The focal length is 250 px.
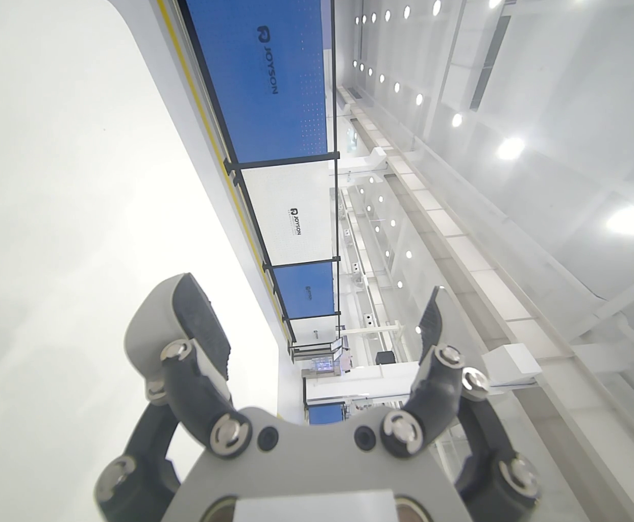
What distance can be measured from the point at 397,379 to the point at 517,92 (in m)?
4.963

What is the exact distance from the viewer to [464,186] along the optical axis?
15.048 feet

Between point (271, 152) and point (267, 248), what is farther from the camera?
point (267, 248)

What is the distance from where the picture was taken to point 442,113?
5.101 m

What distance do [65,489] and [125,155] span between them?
32.6cm

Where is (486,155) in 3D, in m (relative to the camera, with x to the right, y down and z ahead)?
(2.965, -1.835, 4.083)

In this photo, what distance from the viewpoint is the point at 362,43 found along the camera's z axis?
8.505m

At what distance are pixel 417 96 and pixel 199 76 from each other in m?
5.830

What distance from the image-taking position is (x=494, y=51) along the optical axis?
3854 mm

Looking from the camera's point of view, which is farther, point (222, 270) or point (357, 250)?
point (357, 250)

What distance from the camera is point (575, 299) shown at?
2880 mm

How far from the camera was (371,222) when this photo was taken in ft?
26.088

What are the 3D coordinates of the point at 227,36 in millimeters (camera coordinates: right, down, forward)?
(-649, -1634, 1757)

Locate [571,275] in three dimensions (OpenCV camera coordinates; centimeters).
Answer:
(334.0, 18.0, 292.4)

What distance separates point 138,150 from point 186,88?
1.890 metres

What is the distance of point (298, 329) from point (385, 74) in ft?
26.225

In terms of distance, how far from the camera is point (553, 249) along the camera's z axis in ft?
10.240

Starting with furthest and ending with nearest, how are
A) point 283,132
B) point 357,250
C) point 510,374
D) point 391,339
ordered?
point 357,250 → point 391,339 → point 510,374 → point 283,132

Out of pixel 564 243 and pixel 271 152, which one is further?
pixel 564 243

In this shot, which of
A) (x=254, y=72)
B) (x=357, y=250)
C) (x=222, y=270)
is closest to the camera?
(x=222, y=270)

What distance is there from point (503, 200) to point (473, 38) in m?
3.030

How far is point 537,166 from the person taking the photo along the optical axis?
3.266 metres

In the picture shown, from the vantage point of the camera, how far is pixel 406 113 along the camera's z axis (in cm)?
639.8
